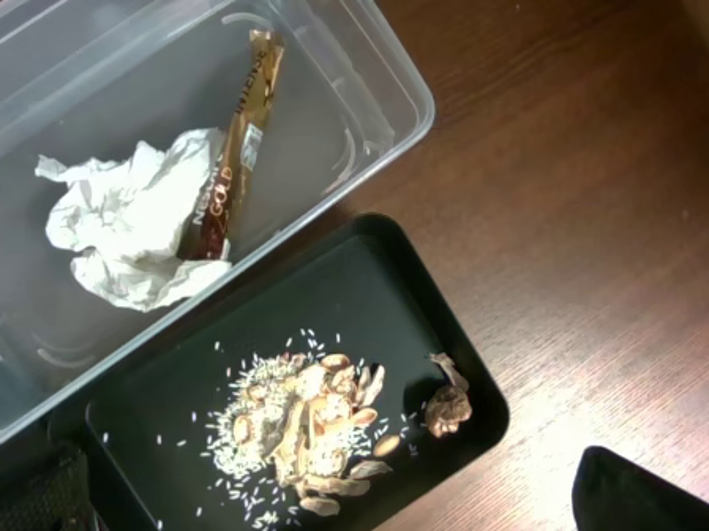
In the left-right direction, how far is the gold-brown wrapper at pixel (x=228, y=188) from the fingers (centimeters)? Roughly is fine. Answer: Left: 7 cm.
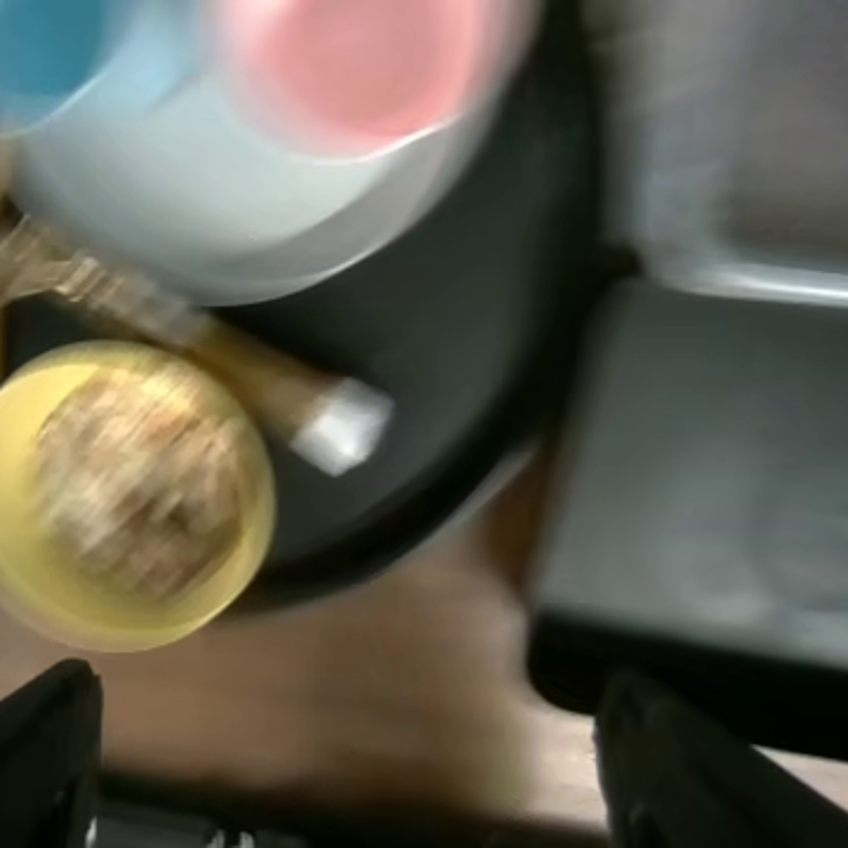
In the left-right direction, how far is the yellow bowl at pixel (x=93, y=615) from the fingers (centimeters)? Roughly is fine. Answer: Left: 11 cm.
